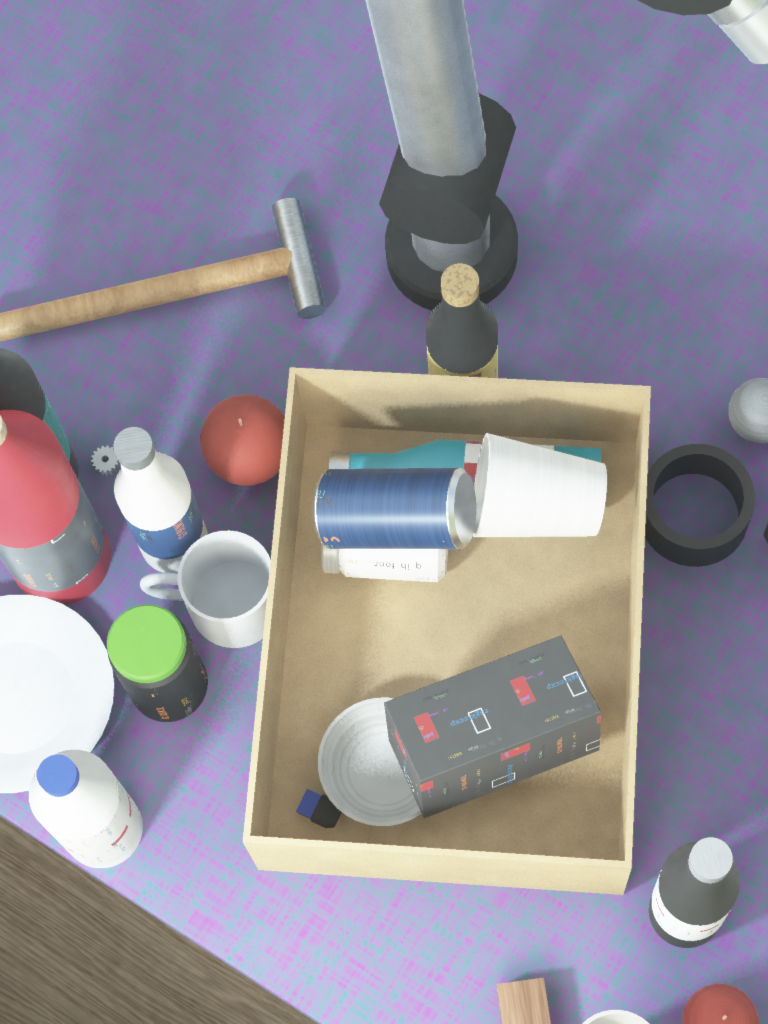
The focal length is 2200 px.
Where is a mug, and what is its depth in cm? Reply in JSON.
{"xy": [220, 587], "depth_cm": 189.8}
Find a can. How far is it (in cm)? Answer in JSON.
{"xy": [394, 508], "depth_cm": 176.6}
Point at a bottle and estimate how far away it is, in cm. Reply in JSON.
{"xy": [85, 808], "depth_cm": 167.6}
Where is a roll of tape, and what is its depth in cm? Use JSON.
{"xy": [715, 469], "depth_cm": 189.2}
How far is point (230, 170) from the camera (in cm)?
203.7
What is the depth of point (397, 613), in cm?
188.3
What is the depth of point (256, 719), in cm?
173.7
